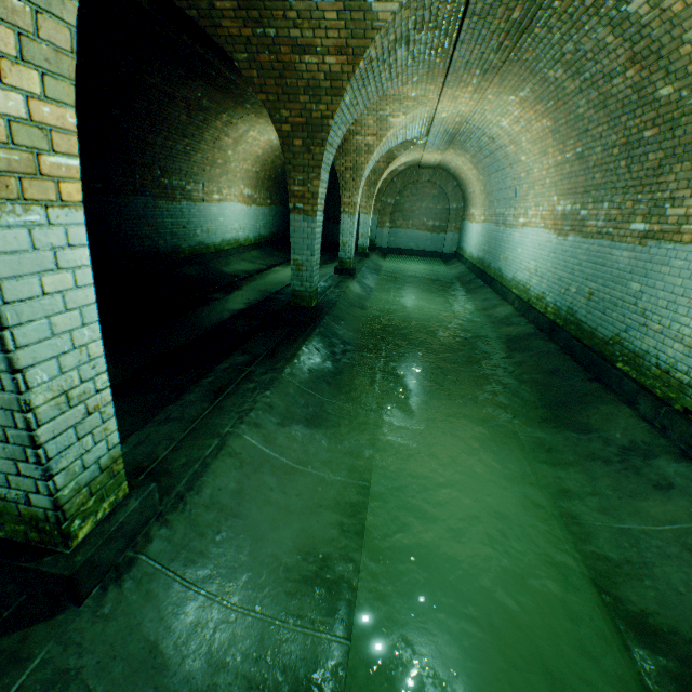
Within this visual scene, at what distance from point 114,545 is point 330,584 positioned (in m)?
1.32

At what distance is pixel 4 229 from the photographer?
127 centimetres

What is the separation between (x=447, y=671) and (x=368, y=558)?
0.79 meters

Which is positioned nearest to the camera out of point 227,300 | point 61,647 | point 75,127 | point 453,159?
point 75,127

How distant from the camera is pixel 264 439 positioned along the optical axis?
3.29 meters

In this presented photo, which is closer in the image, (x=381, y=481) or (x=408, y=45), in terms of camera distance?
(x=381, y=481)

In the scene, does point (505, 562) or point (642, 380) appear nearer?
point (505, 562)

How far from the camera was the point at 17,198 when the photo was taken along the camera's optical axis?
1298mm

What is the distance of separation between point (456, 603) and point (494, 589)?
323 mm

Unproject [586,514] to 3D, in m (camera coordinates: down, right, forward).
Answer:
(1.46, 2.09, 3.00)

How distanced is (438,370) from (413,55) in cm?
487

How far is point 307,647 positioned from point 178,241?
1066 cm

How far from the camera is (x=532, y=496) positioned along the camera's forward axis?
3.34 m

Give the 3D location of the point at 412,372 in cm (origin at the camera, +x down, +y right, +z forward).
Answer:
(44, 111, 577)

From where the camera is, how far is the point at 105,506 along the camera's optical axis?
197cm

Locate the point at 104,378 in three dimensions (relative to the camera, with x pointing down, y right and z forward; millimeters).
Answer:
(175, -1283, 1837)

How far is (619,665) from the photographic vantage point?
2.09m

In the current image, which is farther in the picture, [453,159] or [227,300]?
[453,159]

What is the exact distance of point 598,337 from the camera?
206 inches

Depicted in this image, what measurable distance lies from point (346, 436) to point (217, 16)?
17.2 feet

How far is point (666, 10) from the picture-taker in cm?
329

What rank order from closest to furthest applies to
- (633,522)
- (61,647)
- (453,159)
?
(61,647)
(633,522)
(453,159)

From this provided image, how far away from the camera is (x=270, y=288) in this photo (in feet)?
35.3
